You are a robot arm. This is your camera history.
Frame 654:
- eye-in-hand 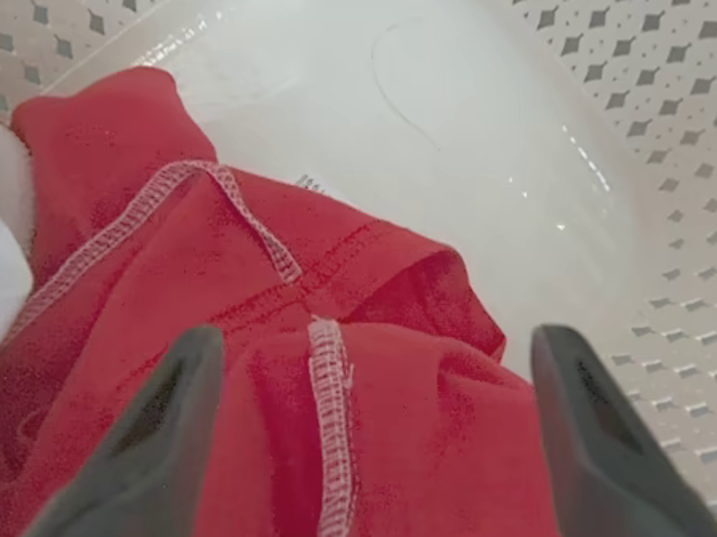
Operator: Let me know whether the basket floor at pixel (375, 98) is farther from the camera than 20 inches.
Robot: Nope.
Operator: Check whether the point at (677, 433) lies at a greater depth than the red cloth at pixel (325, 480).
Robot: Yep.
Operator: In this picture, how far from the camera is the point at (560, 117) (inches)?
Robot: About 10.3 inches.
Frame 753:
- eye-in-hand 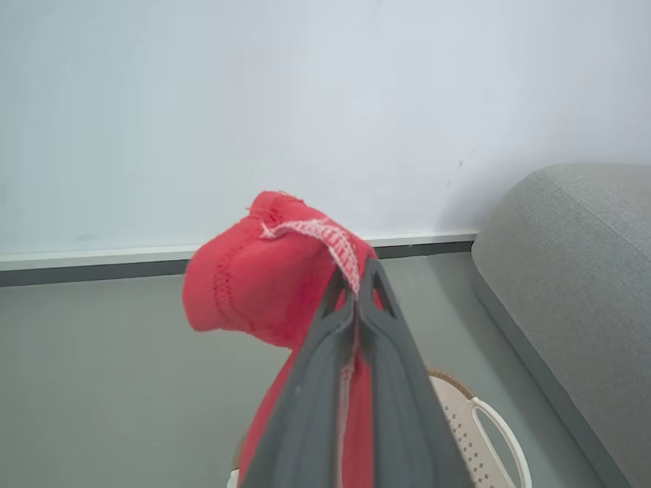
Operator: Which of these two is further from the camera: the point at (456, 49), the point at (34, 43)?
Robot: The point at (456, 49).
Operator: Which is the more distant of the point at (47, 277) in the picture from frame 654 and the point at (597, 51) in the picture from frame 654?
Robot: The point at (597, 51) in the picture from frame 654.
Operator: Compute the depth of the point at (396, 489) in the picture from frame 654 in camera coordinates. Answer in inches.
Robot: About 5.6 inches.
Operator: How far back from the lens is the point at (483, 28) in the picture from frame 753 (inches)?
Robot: About 19.0 inches.
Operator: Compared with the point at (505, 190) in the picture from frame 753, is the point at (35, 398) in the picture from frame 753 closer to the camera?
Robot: Yep.
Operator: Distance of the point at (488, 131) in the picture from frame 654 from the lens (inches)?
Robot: About 10.5 inches.
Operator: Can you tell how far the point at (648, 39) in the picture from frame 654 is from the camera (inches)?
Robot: About 9.0 inches.
